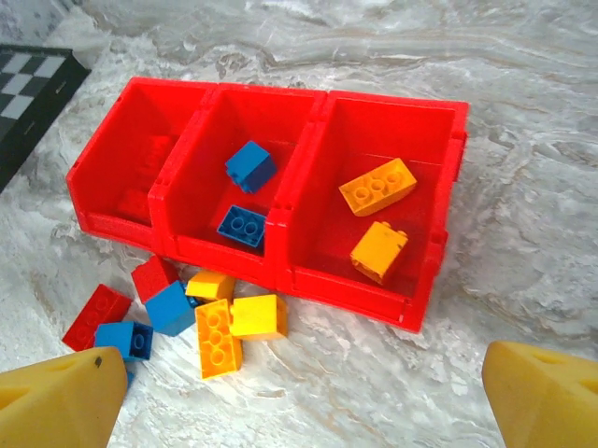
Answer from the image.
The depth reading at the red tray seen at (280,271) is 0.299 m.
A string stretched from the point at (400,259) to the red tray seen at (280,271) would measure 0.104 m.
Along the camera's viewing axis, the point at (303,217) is 0.306 m out.
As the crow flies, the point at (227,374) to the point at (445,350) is 0.185 m.
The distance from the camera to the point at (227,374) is 0.321 m.
